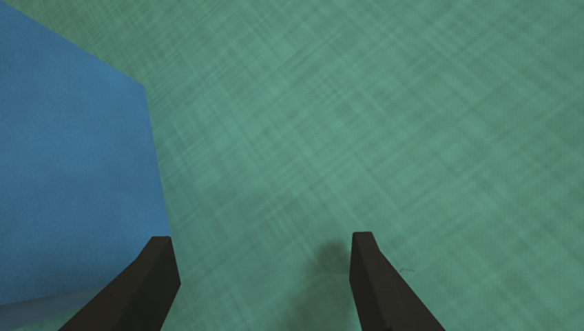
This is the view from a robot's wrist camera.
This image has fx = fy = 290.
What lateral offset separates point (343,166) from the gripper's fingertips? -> 0.030 meters right
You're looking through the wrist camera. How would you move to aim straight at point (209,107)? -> 0.030 meters left; 0.038 meters up
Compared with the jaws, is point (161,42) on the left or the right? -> left
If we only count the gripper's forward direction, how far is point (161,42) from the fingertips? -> 0.097 meters
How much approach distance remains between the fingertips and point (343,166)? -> 0.027 meters
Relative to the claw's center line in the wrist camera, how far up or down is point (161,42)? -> 0.067 meters up
